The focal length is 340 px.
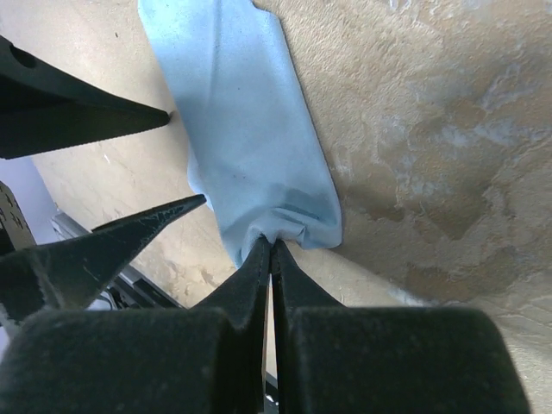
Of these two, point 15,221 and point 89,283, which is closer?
point 89,283

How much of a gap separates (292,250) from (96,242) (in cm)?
8.7

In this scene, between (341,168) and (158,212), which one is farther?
(158,212)

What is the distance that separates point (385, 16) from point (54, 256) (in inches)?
4.37

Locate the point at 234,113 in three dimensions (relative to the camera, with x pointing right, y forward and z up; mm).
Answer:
(-20, 145, 42)

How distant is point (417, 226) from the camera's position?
11.4 centimetres

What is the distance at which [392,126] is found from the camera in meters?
0.104

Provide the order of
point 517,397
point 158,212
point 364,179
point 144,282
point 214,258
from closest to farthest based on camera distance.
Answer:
1. point 517,397
2. point 364,179
3. point 158,212
4. point 214,258
5. point 144,282

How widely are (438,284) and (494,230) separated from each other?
0.030 m

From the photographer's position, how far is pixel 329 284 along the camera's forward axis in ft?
0.523

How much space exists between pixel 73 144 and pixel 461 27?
16.5 centimetres

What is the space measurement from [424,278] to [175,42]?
14.3cm

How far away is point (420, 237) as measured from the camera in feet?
0.378

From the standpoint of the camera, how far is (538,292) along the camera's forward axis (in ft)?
0.318

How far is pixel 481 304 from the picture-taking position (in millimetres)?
111

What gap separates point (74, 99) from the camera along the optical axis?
0.127 metres

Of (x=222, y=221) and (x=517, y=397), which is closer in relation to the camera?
(x=517, y=397)

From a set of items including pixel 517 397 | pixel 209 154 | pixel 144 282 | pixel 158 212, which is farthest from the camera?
pixel 144 282

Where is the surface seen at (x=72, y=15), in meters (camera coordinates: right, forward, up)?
(-0.129, 0.206, 0.121)

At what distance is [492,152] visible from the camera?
0.291 ft

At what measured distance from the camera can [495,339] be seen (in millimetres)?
32

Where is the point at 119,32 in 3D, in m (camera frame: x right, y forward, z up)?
(-0.087, 0.180, 0.097)

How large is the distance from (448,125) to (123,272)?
417 mm
